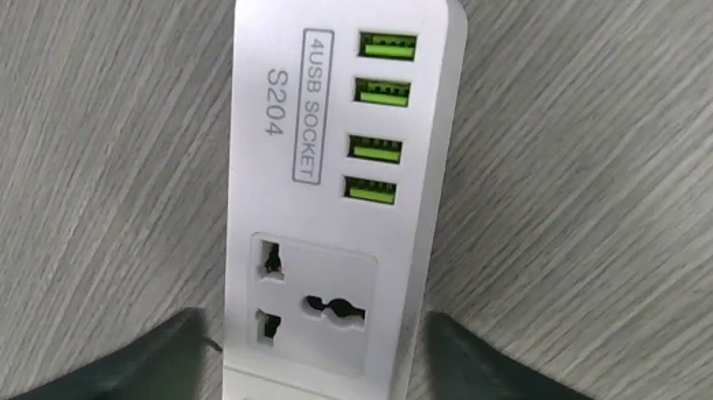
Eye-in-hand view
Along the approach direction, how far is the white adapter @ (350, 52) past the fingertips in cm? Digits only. 2.3
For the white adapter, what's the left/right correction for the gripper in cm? 0.8 to the right
